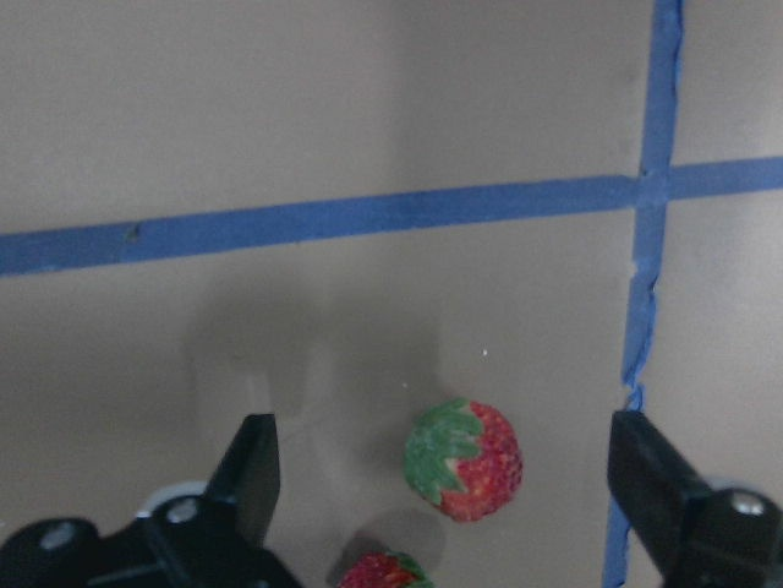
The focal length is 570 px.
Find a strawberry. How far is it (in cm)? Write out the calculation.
Location: (463, 456)
Endpoints: (422, 416), (506, 501)
Size in the image = sqrt((506 - 422)**2 + (501 - 416)**2) = 120 px
Actual size ~ 3.1 cm
Depth = focal length * actual size / size in the image = 570 * 3.1 / 120 = 14.7 cm
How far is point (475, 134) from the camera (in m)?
0.144
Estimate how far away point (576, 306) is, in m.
0.167
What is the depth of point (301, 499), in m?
0.167
